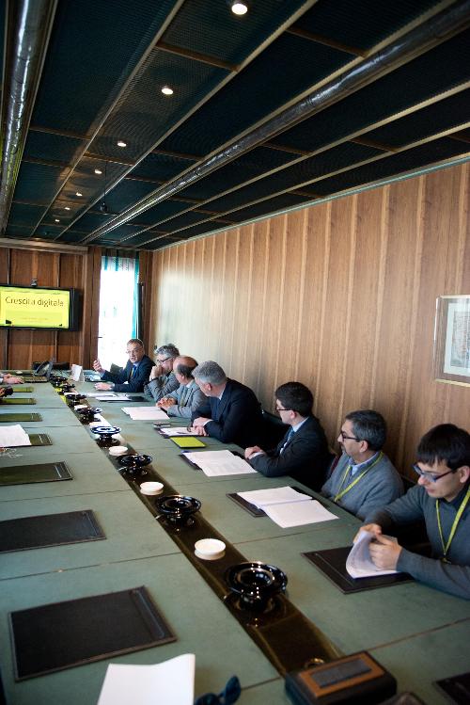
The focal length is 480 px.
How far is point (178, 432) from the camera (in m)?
3.545
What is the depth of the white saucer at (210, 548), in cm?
171.7
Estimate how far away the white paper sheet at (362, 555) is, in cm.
165.3
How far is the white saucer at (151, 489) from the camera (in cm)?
230.7
